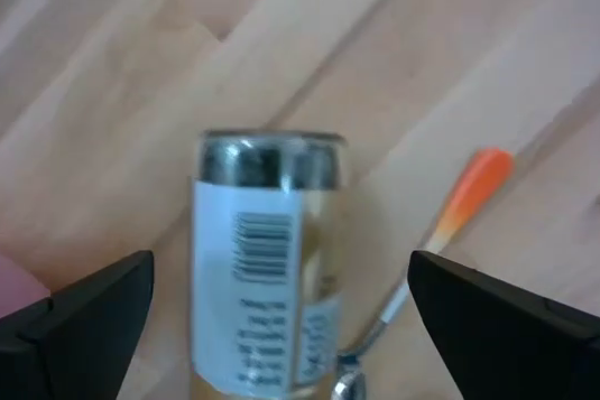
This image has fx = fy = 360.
- Moving straight at a fixed speed, which of the orange-handled utensil at (455, 219) or the small can at (269, 275) would take the camera fewer seconds to touch?
- The small can.
- Sliding the small can at (269, 275) straight sideways in the image until it meets the orange-handled utensil at (455, 219), which direction would it travel: left or right?
- Right.
- Suppose the small can at (269, 275) is rotated so it points at the orange-handled utensil at (455, 219). Does it then point left or right in the camera's view?
- Right.
